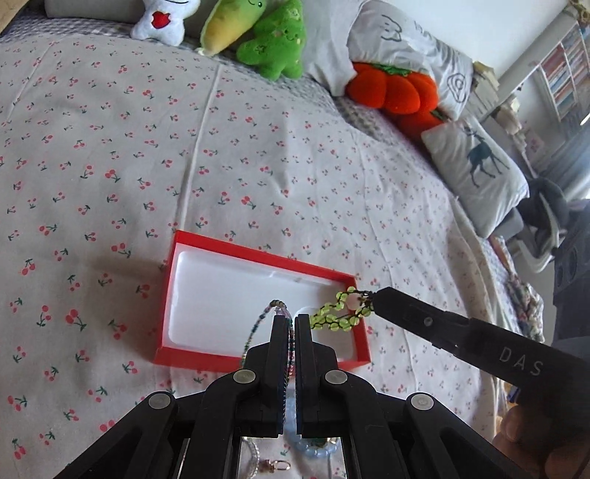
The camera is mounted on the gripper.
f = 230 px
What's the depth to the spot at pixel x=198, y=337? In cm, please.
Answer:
17.9 cm
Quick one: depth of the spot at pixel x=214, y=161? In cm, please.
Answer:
31.9 cm
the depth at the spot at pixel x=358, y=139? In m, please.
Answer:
0.526 m
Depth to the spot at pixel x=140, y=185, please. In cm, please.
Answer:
24.3 cm
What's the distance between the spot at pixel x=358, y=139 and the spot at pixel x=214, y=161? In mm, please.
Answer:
335 mm
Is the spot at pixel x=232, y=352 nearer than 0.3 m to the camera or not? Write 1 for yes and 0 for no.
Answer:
1
